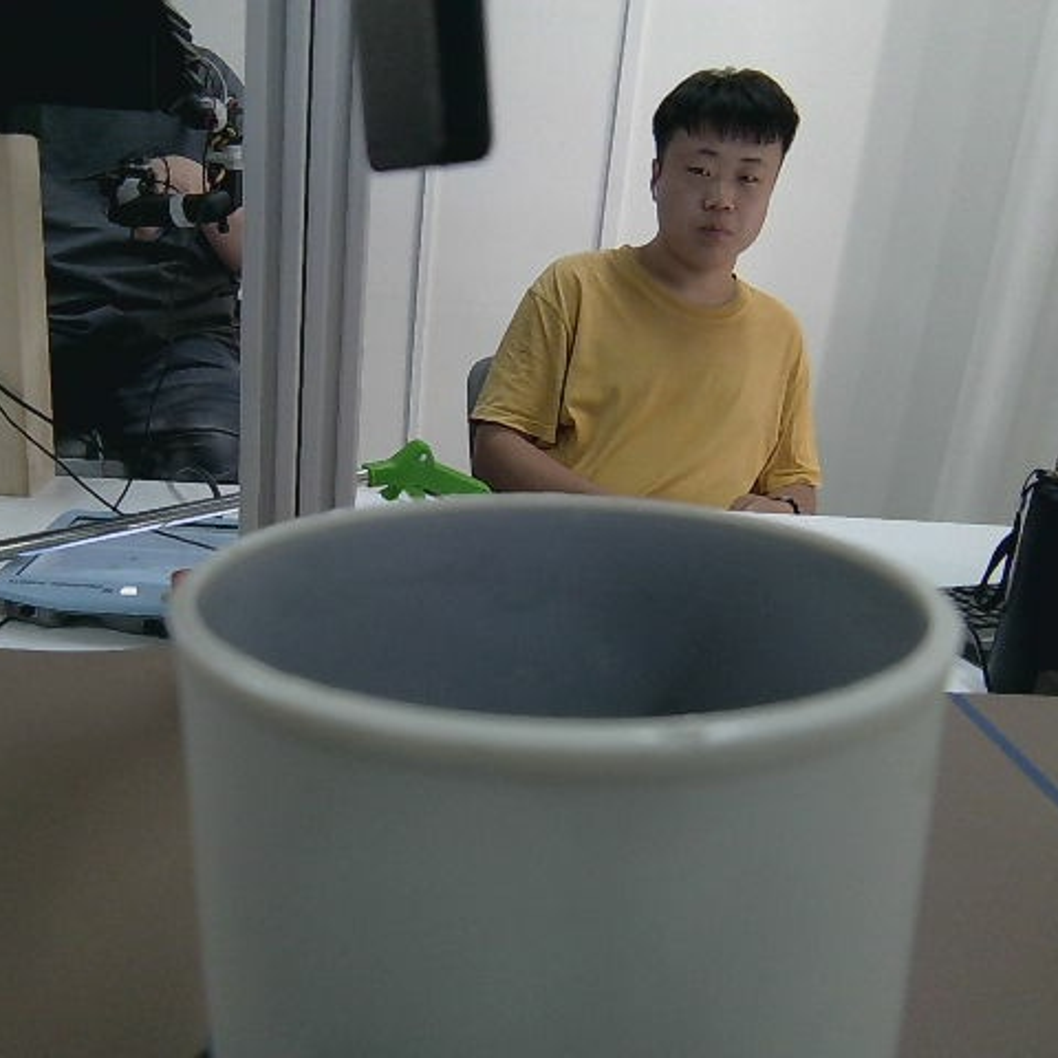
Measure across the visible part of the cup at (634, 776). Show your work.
Real span ≈ 8.0 cm
Opposite edges: (188, 776), (933, 776)
Span in the image = 933 - 188 = 745 px
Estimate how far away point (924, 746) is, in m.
0.11
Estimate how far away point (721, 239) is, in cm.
147.3
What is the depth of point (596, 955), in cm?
8.1
